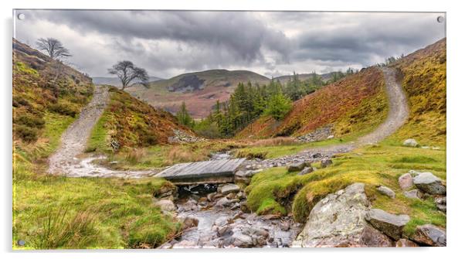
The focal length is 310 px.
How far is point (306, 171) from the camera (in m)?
6.00
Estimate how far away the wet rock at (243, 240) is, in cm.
505.1
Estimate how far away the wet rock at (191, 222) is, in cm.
556.6
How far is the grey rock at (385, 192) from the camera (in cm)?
457.8
